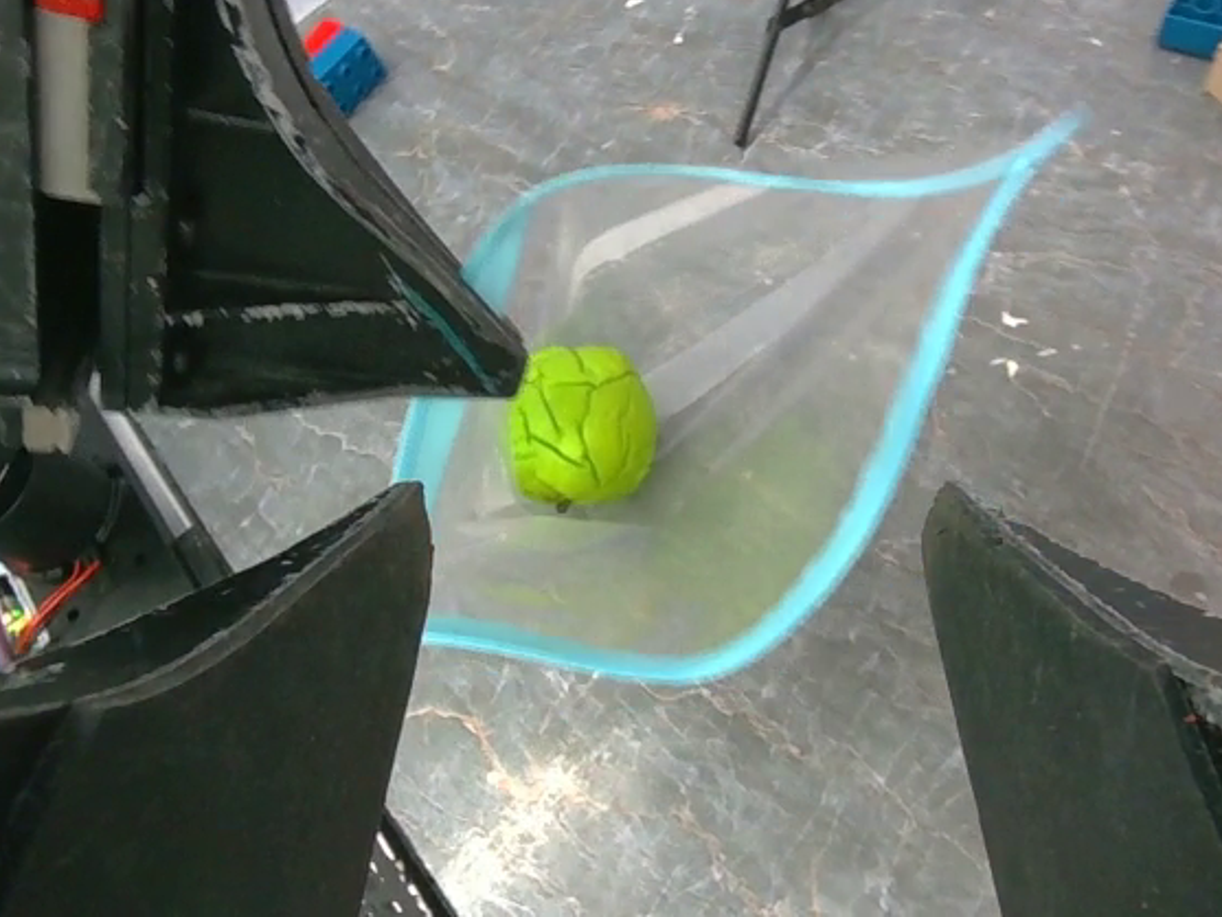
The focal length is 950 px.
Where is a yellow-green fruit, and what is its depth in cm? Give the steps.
Location: (584, 424)
Edge pixels: (581, 347), (581, 503)
Size in the image = 503 - 347 = 156 px
Actual size ≈ 6.9 cm
Depth = focal length × actual size / size in the image = 950 × 6.9 / 156 = 42.0 cm
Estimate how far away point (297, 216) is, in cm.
18.3
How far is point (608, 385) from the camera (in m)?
0.40
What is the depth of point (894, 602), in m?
0.40
